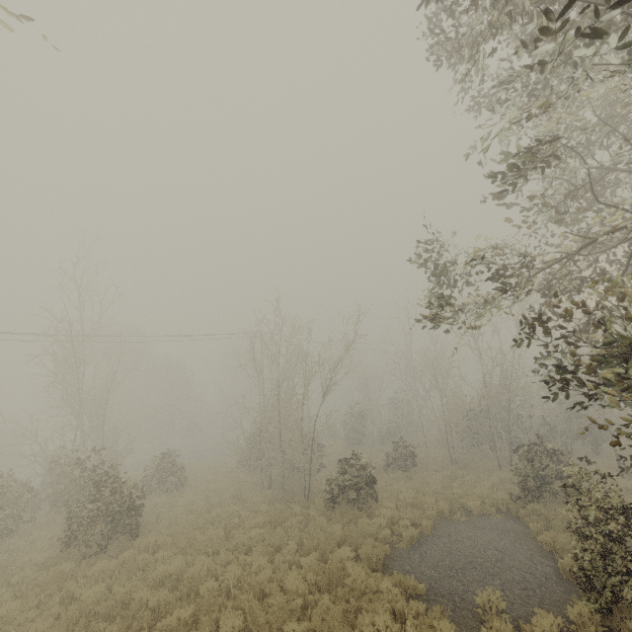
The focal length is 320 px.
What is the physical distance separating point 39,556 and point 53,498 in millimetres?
7212

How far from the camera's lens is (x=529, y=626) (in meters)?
6.77

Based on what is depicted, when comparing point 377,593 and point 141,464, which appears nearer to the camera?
point 377,593

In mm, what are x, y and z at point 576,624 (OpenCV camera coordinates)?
(5816, 6897, 7062)

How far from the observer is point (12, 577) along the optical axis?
34.7 feet

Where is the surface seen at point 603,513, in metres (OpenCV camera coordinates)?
(6.28, 4.30, 6.89)

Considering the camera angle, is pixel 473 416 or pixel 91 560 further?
pixel 473 416

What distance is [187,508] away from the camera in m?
16.1

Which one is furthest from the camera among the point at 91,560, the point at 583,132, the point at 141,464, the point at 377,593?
the point at 141,464

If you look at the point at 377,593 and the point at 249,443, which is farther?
the point at 249,443

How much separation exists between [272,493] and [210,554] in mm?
7488

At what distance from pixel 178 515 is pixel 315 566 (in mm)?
9633

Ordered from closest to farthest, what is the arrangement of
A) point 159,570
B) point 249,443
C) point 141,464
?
point 159,570 < point 249,443 < point 141,464

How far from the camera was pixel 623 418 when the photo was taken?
172 inches

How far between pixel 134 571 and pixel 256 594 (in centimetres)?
457

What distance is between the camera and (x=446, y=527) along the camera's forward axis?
12.5 metres

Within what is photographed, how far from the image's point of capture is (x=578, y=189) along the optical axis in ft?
20.1

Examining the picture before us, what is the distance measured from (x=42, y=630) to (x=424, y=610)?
9.42 m

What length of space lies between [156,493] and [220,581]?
1286cm

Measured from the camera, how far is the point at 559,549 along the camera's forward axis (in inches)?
383

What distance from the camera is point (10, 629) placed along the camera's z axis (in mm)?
8086

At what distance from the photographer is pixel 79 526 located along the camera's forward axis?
1247cm
